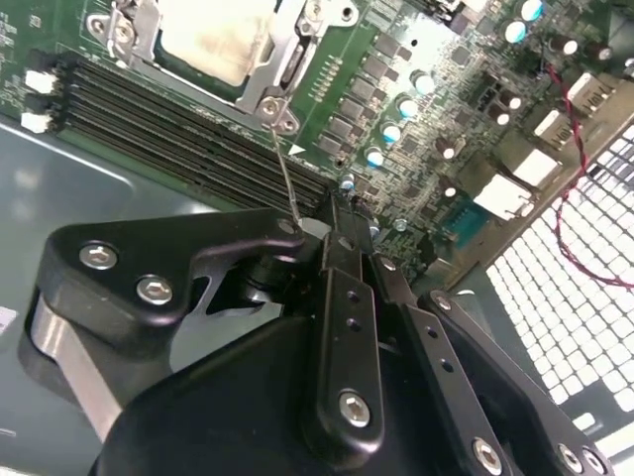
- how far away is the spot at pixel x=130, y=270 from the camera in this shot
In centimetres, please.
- Looks like 7.0 cm.
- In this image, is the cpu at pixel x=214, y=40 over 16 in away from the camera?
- No
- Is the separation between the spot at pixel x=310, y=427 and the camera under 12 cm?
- Yes
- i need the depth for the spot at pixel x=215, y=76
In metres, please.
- I'd estimate 0.175 m.
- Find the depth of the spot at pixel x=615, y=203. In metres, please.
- I'd estimate 0.147 m.
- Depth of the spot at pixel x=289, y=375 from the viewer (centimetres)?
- 7.2 cm, roughly.
